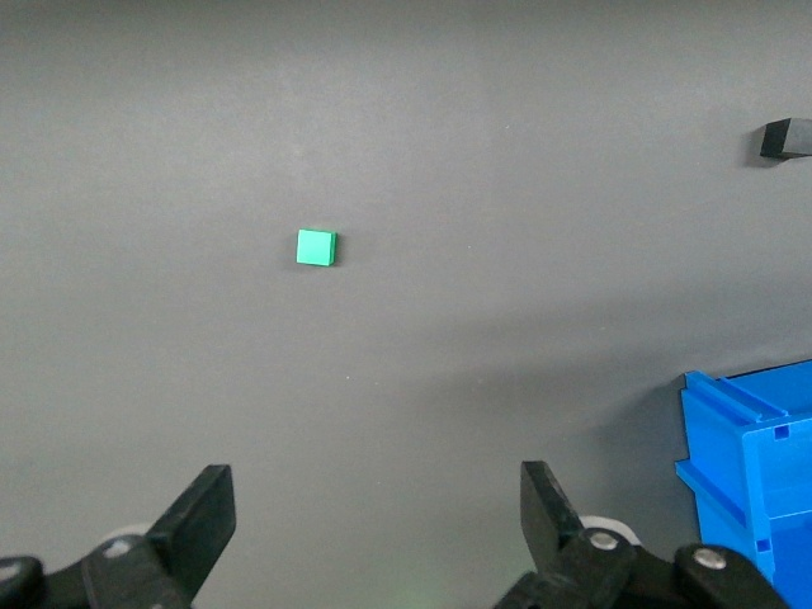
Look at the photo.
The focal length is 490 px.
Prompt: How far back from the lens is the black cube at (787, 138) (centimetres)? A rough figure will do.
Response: Estimated at 51cm.

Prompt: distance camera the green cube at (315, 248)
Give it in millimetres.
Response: Depth: 535mm.

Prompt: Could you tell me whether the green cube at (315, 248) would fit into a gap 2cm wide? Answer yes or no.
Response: no

